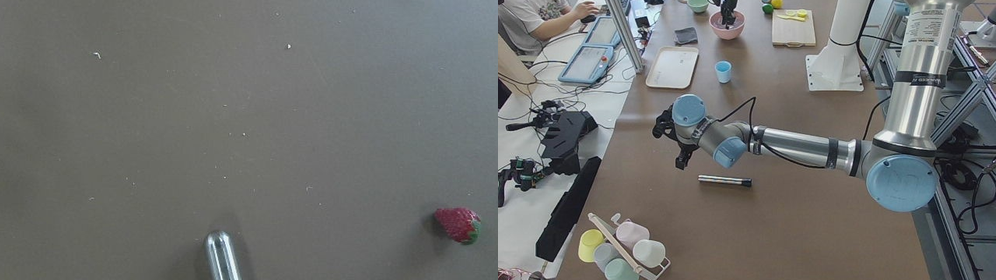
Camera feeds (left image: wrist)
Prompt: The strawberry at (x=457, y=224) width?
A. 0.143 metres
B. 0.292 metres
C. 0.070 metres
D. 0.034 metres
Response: D

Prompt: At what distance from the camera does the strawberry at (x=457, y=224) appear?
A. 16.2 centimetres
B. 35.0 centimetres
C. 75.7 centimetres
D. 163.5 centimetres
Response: B

